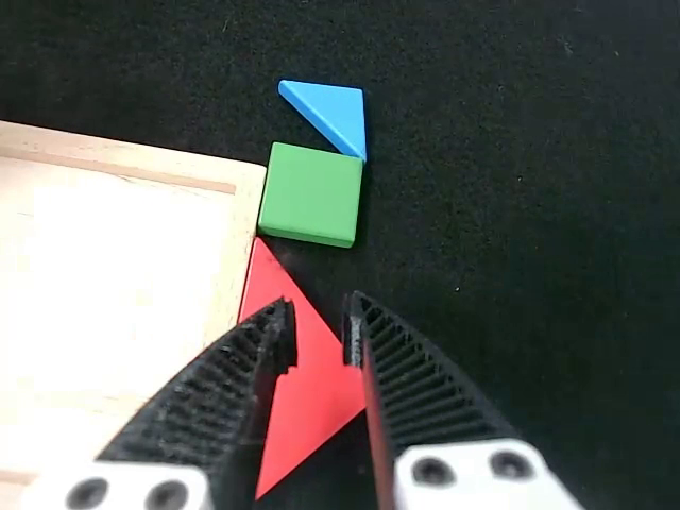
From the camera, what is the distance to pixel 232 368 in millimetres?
99

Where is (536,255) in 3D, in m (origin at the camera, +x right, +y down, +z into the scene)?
(0.080, 0.003, 0.191)

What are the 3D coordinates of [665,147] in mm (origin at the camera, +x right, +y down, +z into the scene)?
(152, -46, 221)

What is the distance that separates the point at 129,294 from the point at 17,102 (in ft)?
0.29

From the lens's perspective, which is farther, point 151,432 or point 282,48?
point 282,48

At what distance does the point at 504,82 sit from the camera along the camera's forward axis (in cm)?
22.1

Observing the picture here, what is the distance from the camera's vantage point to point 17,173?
17.2cm

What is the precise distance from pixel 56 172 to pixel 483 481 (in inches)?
6.69

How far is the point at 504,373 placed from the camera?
0.566 feet

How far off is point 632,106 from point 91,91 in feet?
0.78

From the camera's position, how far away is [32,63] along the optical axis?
19.1 cm

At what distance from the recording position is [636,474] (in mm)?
167

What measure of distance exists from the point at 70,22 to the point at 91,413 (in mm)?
157

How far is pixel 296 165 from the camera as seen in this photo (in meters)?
0.18

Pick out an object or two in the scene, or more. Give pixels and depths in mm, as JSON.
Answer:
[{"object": "blue triangle", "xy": [330, 112], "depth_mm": 192}, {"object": "green square", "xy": [311, 194], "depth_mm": 177}, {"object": "red triangle", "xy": [303, 392], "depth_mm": 157}]

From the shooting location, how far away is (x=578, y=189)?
206 millimetres

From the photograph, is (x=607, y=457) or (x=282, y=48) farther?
(x=282, y=48)

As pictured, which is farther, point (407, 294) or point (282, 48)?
point (282, 48)
